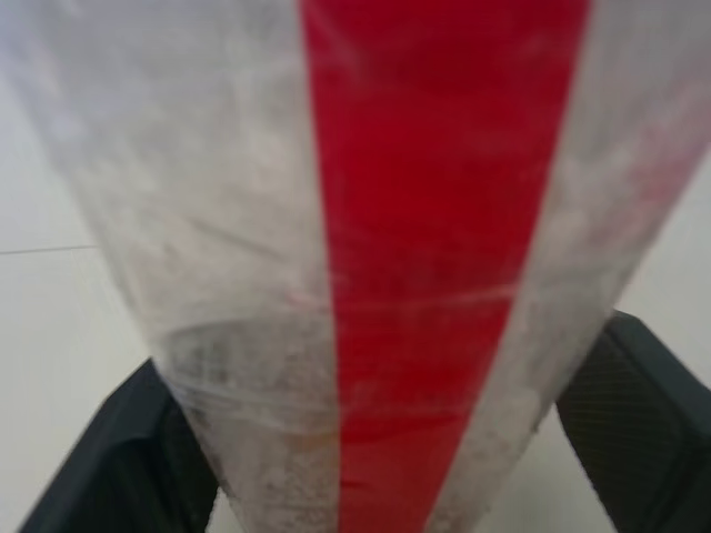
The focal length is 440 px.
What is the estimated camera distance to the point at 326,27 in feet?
0.236

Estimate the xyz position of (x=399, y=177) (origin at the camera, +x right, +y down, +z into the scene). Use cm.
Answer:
(0.7, -1.4, 6.9)

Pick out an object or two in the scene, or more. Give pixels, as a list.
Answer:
- bottle (433, 278)

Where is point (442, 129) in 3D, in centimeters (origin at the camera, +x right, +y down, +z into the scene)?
(1.4, -2.2, 6.9)

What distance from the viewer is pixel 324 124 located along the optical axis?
7.1cm

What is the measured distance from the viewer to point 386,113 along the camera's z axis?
69 millimetres

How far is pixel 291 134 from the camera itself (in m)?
0.075

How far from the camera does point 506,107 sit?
0.248 ft

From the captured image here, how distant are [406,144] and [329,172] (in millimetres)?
13

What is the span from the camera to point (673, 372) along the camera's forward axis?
6.4cm

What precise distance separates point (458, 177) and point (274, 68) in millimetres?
38

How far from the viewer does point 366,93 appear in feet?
0.226

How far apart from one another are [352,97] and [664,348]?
63mm

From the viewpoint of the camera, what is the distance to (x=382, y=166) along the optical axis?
69mm

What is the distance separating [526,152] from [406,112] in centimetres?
2.6
